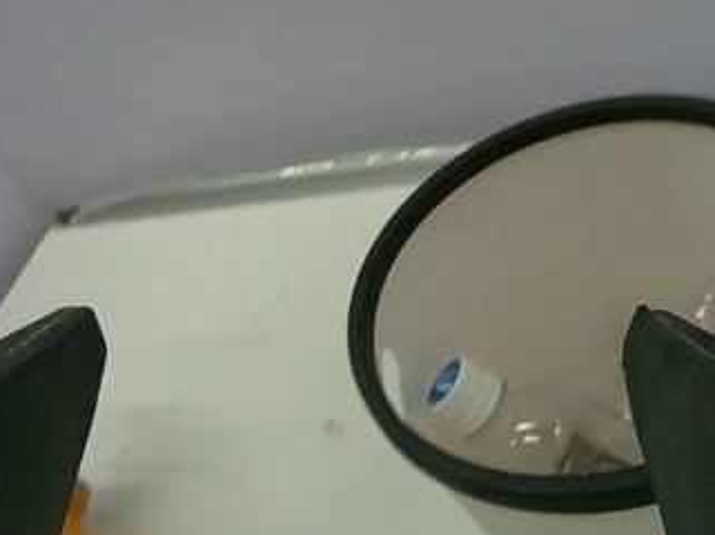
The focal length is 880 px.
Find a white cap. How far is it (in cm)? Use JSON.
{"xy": [466, 393], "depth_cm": 37.8}
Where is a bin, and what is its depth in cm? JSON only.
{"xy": [595, 210], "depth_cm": 41.1}
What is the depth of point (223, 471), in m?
0.66
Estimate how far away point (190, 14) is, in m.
0.79
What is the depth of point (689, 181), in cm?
38.1
